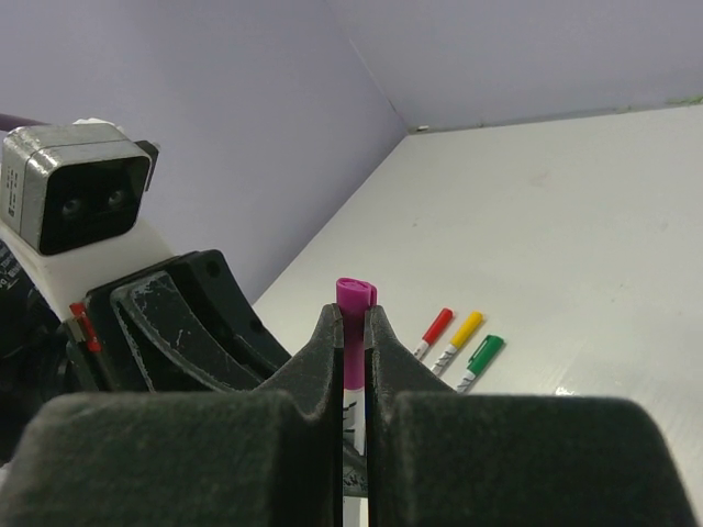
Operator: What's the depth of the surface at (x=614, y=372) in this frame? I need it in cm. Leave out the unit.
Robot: 31.7
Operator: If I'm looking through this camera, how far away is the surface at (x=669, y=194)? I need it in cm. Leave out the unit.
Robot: 39.3
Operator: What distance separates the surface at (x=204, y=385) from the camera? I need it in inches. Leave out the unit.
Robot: 6.4
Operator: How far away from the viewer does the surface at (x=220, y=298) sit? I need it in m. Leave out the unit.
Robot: 0.188
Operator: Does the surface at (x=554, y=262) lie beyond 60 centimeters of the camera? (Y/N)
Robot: N
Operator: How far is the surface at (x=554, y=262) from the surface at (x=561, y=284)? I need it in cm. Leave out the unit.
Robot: 3.1
